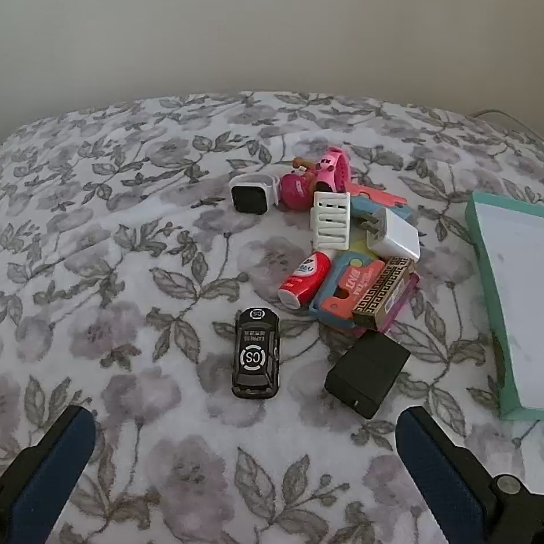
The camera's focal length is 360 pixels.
In this photo, which way should my eyes move to go from the white charger @ x=391, y=237 to the black toy car @ x=256, y=362, right or left? Left.
To find the black charger block @ x=362, y=378 in a copy of this photo rotated 180 degrees, should you look on the left or right? Left.
In this frame rotated by 180 degrees, is the black toy car @ x=256, y=362 to the right or left of the black charger block @ x=362, y=378? Right.
With the camera turning rightward, would whatever is at the centre of the current view leave the shot earlier or later than the white charger @ x=391, y=237? Earlier.
